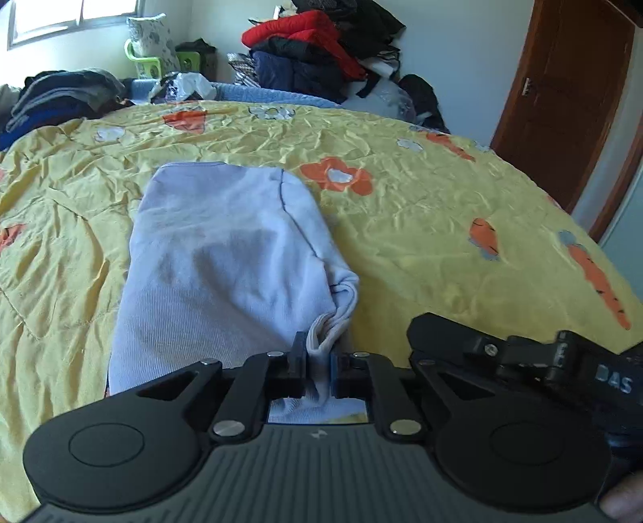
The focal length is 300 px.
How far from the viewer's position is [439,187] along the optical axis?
1.379 feet

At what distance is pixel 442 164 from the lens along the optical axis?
1.669 ft

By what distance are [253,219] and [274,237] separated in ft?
0.093

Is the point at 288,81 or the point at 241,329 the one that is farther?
the point at 288,81

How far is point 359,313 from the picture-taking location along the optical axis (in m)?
0.214

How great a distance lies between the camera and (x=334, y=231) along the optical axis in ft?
0.915

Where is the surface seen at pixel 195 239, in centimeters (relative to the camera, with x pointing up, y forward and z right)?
(2.1, 19.9, -8.6)

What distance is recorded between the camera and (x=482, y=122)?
5.557 feet

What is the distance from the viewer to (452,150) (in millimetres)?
605

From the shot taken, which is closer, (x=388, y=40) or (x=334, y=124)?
(x=334, y=124)

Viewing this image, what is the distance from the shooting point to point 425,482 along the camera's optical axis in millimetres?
43

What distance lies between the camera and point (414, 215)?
0.336 meters

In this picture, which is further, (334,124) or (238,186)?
(334,124)

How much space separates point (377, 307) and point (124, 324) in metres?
0.170

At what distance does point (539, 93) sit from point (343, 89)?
1.425 m

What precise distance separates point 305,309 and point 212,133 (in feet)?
1.241

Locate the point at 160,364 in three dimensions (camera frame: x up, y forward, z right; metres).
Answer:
(-0.044, 0.123, -0.074)
